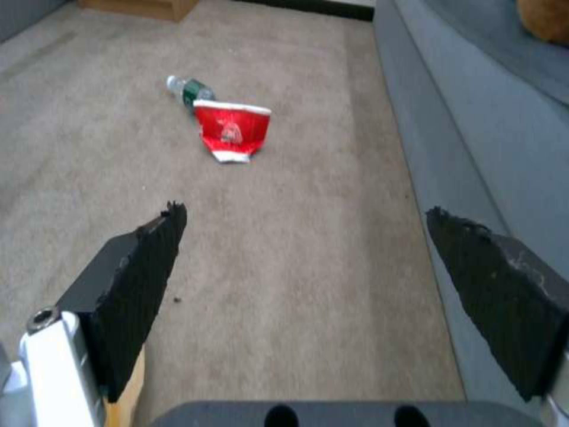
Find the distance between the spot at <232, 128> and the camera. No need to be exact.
About 0.64 m from the camera.

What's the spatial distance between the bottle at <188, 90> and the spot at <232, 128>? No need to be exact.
Estimated: 0.17 m.

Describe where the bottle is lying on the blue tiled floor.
The floor is beige carpet, not blue tile.

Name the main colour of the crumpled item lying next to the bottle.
The crumpled item is mainly red.

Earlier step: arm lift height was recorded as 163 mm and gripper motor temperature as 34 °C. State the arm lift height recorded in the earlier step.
The recorded arm lift height was 163 mm.

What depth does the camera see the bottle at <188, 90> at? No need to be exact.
That's 0.72 m.

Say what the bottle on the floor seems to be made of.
The bottle seems to be made of clear plastic.

